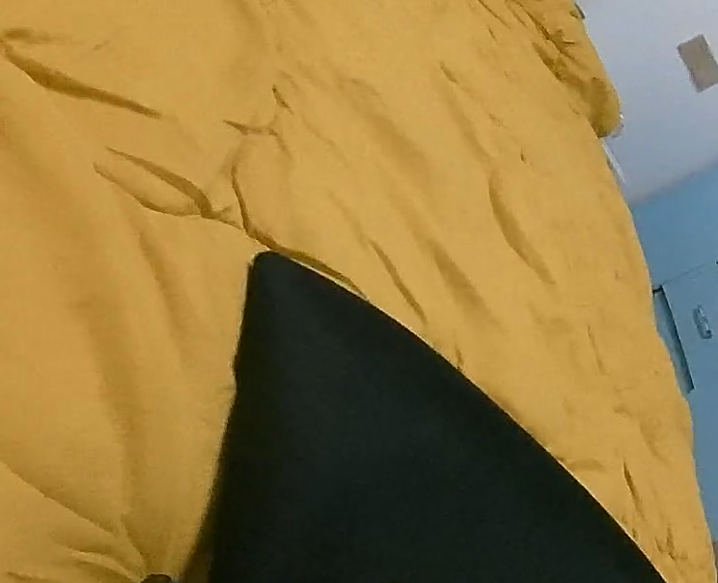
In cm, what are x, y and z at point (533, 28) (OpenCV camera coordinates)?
(28.7, -43.6, 109.1)

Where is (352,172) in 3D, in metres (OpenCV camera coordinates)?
(-0.002, -0.048, 0.281)

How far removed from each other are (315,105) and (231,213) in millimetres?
93

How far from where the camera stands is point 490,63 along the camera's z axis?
657 mm

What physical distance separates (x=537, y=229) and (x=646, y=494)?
0.629 feet

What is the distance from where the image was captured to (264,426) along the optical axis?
164 millimetres

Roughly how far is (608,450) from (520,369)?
0.392ft

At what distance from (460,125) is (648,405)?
28.0cm

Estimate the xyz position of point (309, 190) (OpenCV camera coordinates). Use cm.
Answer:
(-1.7, -3.5, 24.6)

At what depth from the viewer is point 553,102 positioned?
2.964 feet

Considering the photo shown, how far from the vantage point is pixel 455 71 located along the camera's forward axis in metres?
0.51

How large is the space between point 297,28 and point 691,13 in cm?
177.0

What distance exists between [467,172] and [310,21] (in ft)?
0.42

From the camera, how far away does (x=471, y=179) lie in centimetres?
40.3

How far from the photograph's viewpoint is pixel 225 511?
0.15 metres

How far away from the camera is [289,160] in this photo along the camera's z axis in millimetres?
245

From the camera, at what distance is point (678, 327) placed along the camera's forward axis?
1.73m

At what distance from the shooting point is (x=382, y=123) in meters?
0.33
